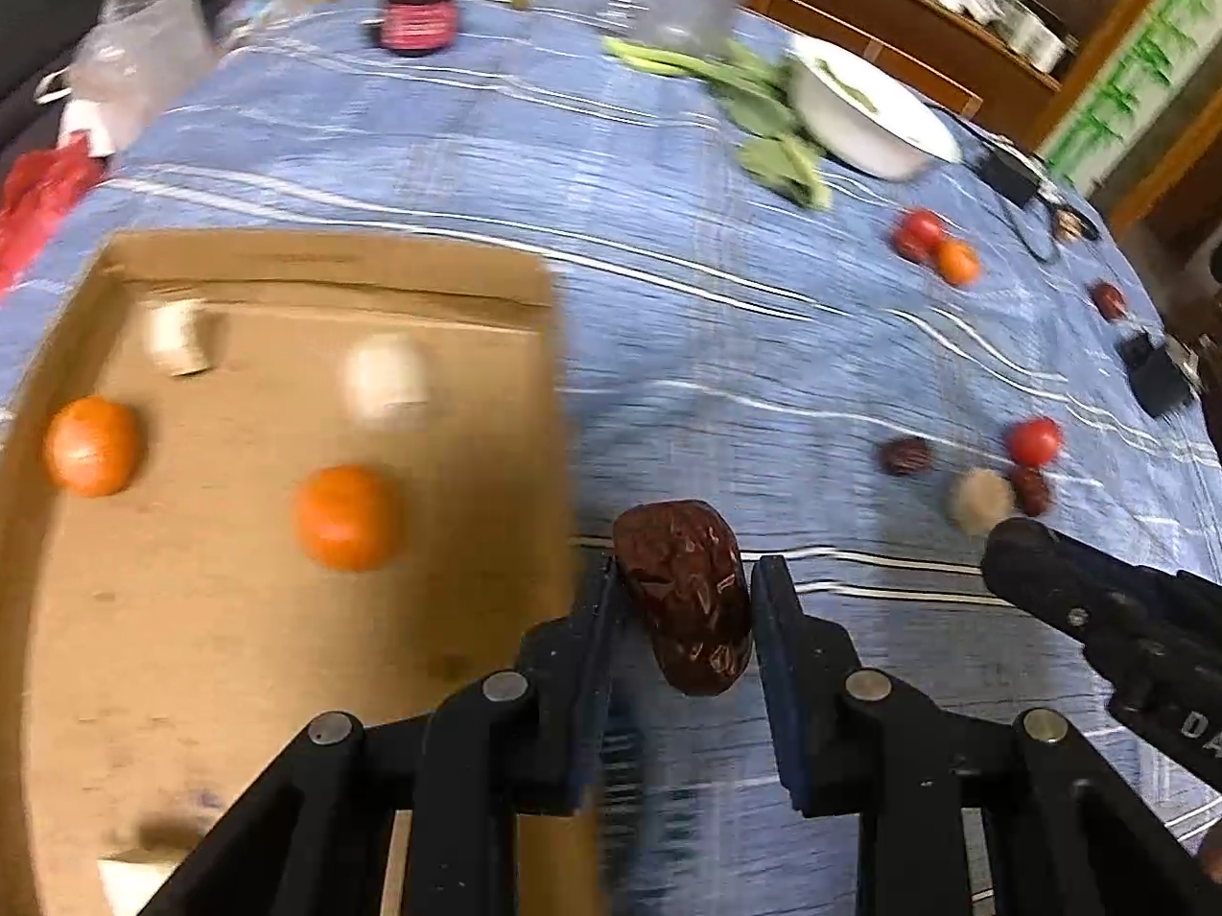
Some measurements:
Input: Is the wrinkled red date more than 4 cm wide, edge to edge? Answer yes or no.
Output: no
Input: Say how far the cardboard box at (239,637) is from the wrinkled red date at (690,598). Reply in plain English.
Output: In the real scene, the cardboard box and the wrinkled red date are separated by 14.4 cm, point to point.
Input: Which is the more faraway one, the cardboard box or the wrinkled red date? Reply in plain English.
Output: As for the cardboard box and the wrinkled red date, the farther away is the cardboard box.
